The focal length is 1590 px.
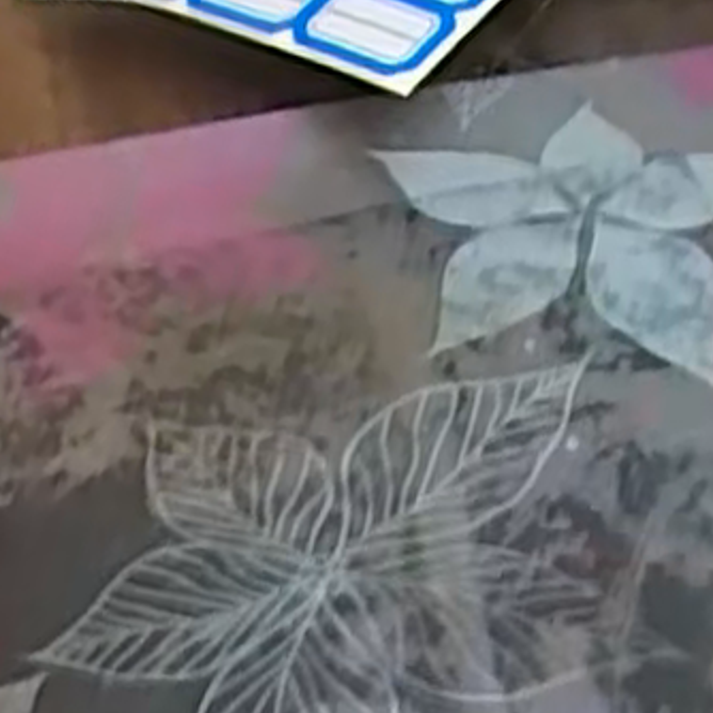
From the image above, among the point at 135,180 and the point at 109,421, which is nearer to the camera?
the point at 109,421

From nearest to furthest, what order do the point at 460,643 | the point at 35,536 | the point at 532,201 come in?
the point at 460,643
the point at 35,536
the point at 532,201

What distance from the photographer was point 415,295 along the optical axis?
10.97 inches

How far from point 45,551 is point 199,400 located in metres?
0.036

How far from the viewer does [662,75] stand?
0.313 m

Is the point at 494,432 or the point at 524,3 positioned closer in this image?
the point at 494,432

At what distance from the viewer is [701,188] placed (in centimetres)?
28.9

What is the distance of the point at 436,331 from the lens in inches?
10.72

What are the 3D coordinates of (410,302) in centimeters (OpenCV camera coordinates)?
(1.0, -1.0, 27.8)

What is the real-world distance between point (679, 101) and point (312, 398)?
0.326 feet

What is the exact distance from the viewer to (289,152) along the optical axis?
1.008ft

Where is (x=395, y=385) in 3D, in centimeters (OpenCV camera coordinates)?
(0.7, 0.5, 26.5)

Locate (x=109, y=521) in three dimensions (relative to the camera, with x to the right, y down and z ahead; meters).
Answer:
(-0.038, 0.026, 0.252)

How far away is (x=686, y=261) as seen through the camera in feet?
0.903

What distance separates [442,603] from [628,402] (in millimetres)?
49

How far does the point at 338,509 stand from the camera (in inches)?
9.74

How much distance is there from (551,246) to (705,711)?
0.098 m

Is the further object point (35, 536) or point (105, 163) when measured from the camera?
point (105, 163)

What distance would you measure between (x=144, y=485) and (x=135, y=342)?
0.033 meters

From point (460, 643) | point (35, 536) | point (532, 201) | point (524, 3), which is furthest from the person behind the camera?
point (524, 3)

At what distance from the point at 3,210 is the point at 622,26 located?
13.5 cm

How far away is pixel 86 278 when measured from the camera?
11.56 inches

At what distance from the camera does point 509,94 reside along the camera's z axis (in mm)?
318
